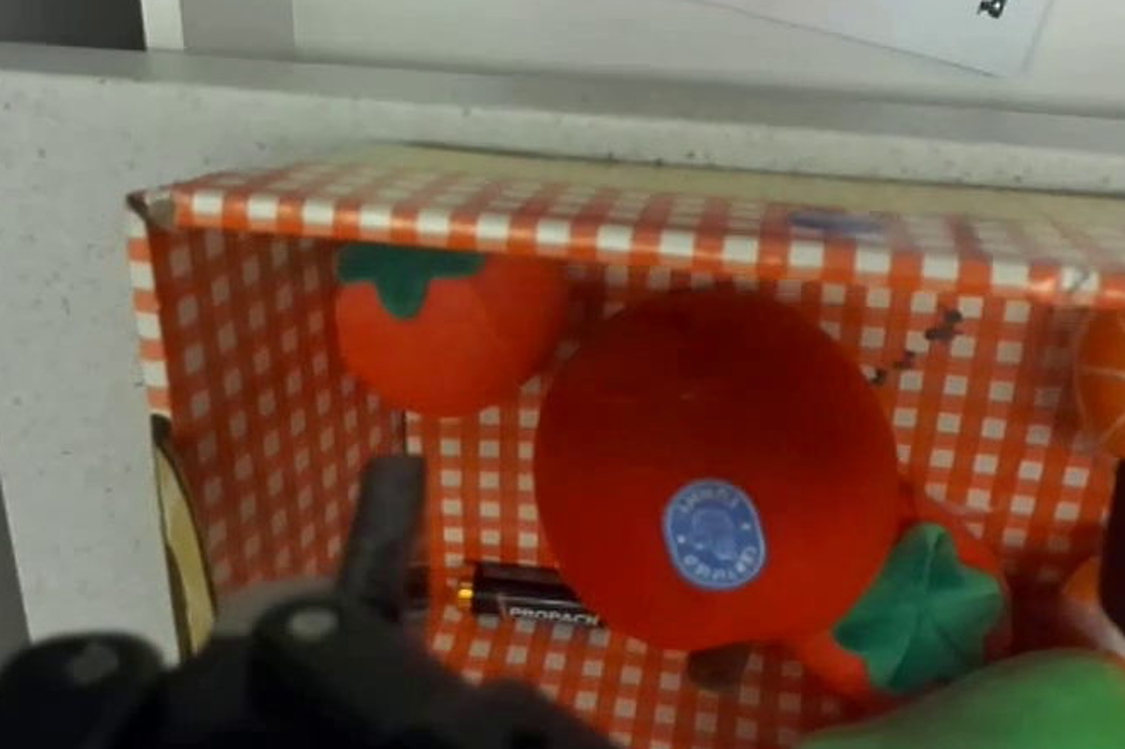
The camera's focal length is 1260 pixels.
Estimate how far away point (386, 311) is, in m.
0.278
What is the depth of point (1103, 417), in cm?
27.3
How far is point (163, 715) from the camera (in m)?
0.109
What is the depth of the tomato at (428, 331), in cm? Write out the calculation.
Physical size ≈ 5.3 cm
Edges: (332, 324), (562, 342)
Apparent size = √((562 - 332)² + (342 - 324)²) = 231 px
Distance from the camera = focal length · physical size / apparent size = 1260 · 5.3 / 231 = 28.9 cm
